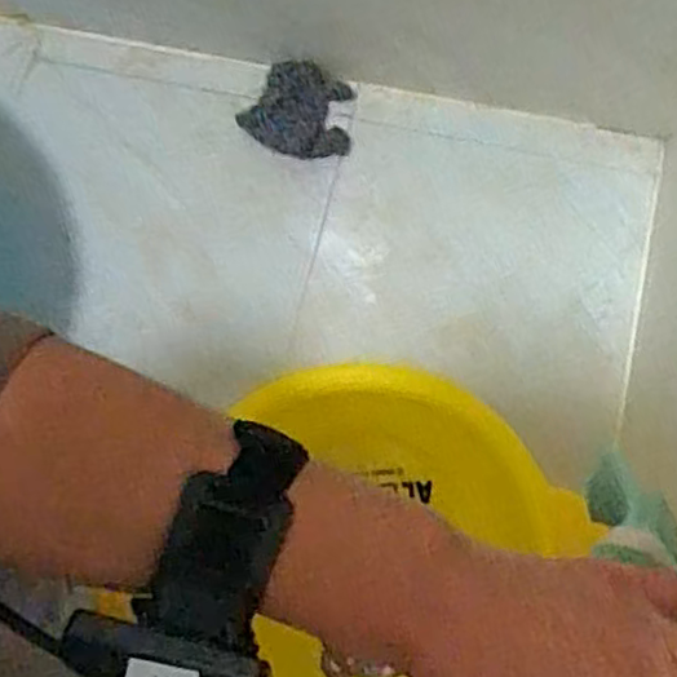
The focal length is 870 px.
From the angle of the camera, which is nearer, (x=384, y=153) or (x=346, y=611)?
(x=346, y=611)

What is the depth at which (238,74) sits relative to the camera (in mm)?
804

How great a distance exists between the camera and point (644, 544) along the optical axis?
342mm

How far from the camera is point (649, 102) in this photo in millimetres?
741

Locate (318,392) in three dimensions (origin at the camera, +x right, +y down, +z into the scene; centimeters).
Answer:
(-1.3, 3.7, 62.1)

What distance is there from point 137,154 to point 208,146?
0.06 m

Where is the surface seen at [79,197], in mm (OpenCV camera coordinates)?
(-226, -125, 792)

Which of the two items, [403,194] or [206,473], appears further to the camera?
[403,194]

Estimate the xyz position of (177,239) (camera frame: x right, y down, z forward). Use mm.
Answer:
(-137, -86, 768)

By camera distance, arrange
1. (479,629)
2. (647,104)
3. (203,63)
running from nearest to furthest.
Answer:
(479,629) < (647,104) < (203,63)

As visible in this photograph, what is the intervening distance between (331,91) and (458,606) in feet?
1.90

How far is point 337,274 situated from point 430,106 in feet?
0.59

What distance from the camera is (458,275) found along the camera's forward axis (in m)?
0.74

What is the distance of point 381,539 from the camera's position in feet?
0.97

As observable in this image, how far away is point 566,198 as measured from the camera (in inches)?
29.30

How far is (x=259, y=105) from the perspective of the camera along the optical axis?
30.83 inches

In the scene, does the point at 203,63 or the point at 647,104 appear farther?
the point at 203,63

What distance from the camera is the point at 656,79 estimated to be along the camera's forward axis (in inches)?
28.33

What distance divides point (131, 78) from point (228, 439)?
0.61 m

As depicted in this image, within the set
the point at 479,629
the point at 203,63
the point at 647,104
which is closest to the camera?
the point at 479,629

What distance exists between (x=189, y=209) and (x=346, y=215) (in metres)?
0.14

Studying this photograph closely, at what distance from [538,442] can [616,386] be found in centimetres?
7.7

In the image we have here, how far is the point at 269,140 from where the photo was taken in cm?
78.0
